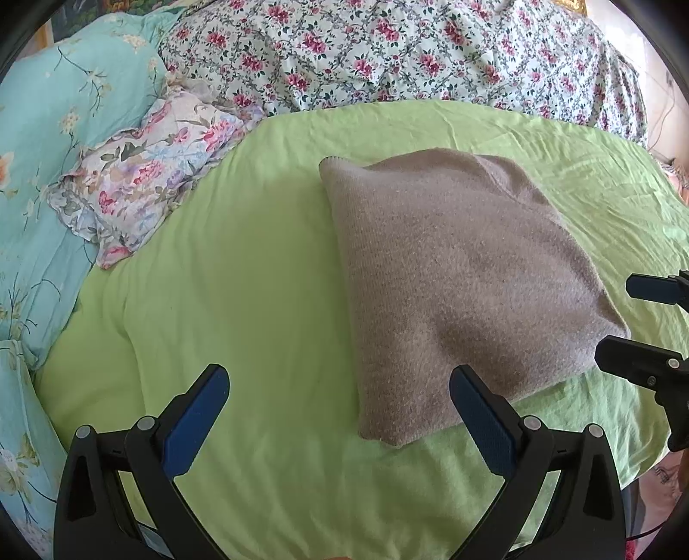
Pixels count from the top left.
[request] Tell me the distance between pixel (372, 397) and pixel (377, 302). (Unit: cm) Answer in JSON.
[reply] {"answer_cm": 5.5}
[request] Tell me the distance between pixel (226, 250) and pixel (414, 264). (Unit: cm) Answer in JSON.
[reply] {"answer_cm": 22.5}
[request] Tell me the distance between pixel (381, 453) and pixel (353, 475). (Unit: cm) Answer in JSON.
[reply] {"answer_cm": 2.3}
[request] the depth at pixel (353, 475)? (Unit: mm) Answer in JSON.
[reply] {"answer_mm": 141}
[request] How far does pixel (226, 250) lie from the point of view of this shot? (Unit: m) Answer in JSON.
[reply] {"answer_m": 0.291}
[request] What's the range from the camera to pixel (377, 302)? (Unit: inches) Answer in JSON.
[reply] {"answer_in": 6.1}
